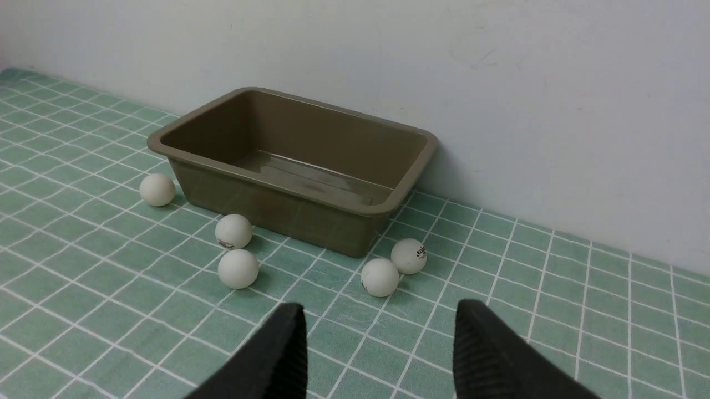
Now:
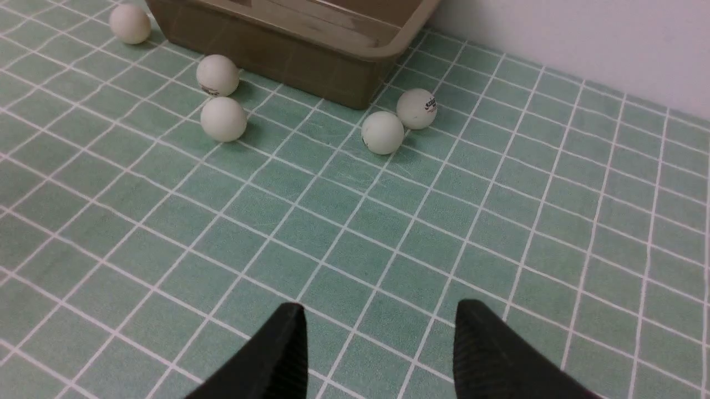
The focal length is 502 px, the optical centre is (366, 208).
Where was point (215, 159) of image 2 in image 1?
[228, 305]
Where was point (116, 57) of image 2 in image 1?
[142, 218]
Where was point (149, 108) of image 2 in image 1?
[170, 261]
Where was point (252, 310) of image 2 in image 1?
out of view
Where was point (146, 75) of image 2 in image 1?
[169, 232]
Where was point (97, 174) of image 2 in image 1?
[120, 321]
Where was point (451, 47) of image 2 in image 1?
[435, 203]
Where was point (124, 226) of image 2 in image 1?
[143, 368]
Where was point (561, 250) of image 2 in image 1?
hidden
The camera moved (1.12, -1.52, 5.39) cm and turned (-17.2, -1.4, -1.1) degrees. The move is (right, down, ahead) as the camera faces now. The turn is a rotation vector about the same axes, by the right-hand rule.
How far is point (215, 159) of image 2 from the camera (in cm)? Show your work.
Same point in image 1: (228, 305)
Lens distortion: small
With the camera's turn undone = (228, 305) rotated by (17.2, 1.4, 1.1) degrees = (242, 150)
Parallax in x = 242 - 215 = 27 px
Pixels from centre = 242 - 366 = -124 px
Depth = (focal length × move right - pixels from centre × move ahead) / parallax = (502 × 1.12 - (-124) × 5.39) / 27 = (562.24 - (-668.36)) / 27 = 1230.6 / 27 = 45.6 cm
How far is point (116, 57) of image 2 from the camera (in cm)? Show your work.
Same point in image 1: (142, 218)
Lens distortion: small
With the camera's turn undone = (142, 218) rotated by (17.2, 1.4, 1.1) degrees = (149, 60)
Parallax in x = 149 - 116 = 33 px
Pixels from centre = 149 - 366 = -217 px
Depth = (focal length × move right - pixels from centre × move ahead) / parallax = (502 × 1.12 - (-217) × 5.39) / 33 = (562.24 - (-1169.63)) / 33 = 1731.87 / 33 = 52.5 cm
